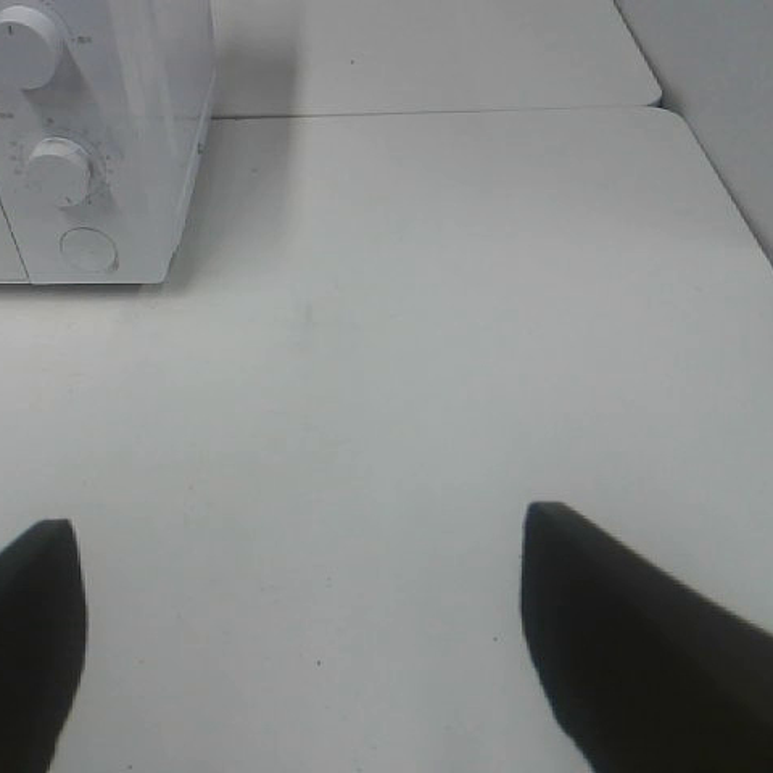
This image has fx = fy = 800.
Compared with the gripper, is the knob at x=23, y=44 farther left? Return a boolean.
True

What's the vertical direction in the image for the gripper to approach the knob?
Up

